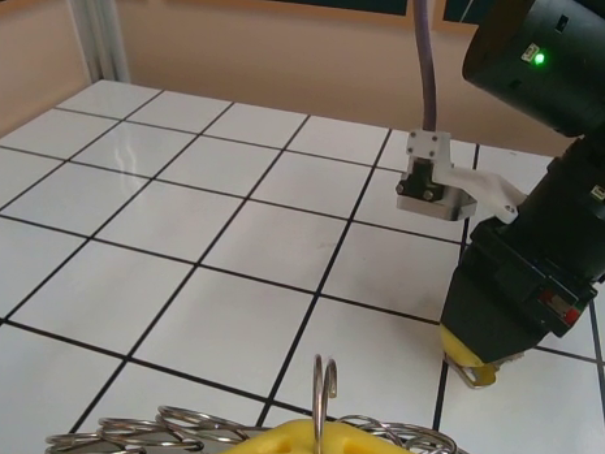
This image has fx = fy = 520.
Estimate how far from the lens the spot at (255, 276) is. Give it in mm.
Looking through the camera, the spot at (255, 276) is about 400 millimeters away.
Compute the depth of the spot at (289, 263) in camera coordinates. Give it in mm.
The photo places the spot at (289, 263) at a depth of 414 millimeters.
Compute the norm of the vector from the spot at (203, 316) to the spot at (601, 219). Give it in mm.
The straight-line distance between the spot at (203, 316) and the spot at (601, 219) is 255 millimeters.
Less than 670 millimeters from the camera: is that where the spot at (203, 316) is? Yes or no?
Yes
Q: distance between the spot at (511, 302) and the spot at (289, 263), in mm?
The real-world distance between the spot at (511, 302) and the spot at (289, 263) is approximately 185 millimeters.
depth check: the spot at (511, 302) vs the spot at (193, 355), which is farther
Of the spot at (511, 302) and the spot at (193, 355), the one sitting further away is the spot at (193, 355).
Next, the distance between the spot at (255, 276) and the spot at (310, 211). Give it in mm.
As the crow flies, the spot at (255, 276) to the spot at (310, 211) is 99 millimeters.
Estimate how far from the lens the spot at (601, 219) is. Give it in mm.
The depth of the spot at (601, 219) is 237 millimeters.
